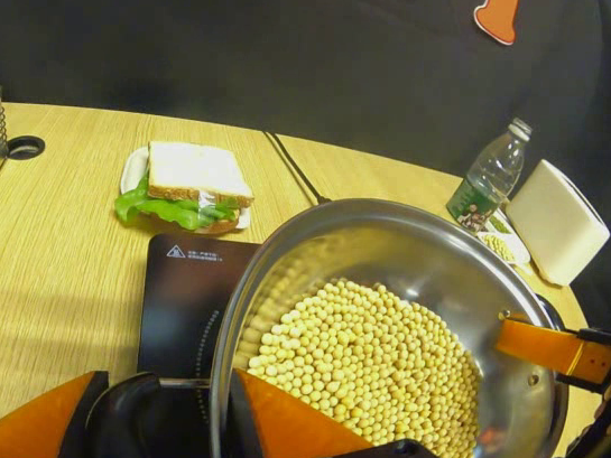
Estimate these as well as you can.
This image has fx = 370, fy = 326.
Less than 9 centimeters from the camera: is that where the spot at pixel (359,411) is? Nope
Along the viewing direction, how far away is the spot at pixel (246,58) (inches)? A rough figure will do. 19 inches
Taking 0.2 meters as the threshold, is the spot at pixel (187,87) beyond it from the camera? Yep
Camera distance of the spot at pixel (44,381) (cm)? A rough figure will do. 15 centimeters
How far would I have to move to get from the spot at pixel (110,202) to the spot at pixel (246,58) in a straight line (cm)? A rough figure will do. 34 centimeters
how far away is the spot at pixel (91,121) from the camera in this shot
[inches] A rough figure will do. 16 inches
